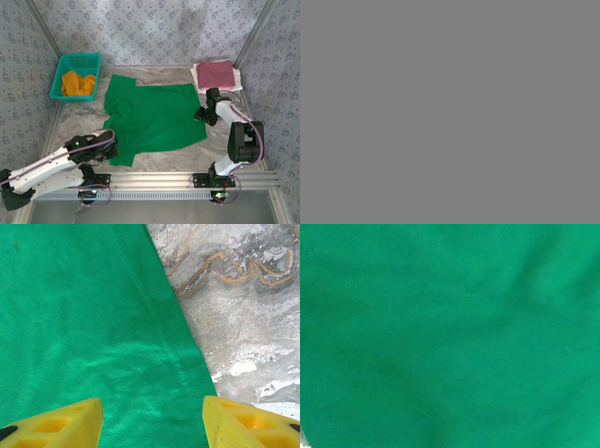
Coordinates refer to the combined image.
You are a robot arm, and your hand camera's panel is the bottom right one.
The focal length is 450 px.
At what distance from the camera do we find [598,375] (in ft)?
0.68

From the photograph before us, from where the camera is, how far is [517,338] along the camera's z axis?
200 millimetres

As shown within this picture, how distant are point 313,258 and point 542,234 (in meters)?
0.10

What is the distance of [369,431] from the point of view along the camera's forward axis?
19.3 cm

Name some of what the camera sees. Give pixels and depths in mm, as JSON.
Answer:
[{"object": "green cloth", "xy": [494, 294], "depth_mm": 197}]

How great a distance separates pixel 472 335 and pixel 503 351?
16 mm

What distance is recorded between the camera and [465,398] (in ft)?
0.65

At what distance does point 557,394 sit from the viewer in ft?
0.67

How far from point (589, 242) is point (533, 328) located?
0.05 metres

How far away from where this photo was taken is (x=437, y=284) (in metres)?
0.19

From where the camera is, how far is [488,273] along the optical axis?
196 millimetres

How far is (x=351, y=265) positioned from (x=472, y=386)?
2.87 inches

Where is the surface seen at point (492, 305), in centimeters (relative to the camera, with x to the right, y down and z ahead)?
(1.9, -1.4, 19.8)

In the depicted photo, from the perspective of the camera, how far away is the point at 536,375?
202mm

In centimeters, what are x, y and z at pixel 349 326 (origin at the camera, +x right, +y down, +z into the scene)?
(-4.3, -0.4, 19.5)
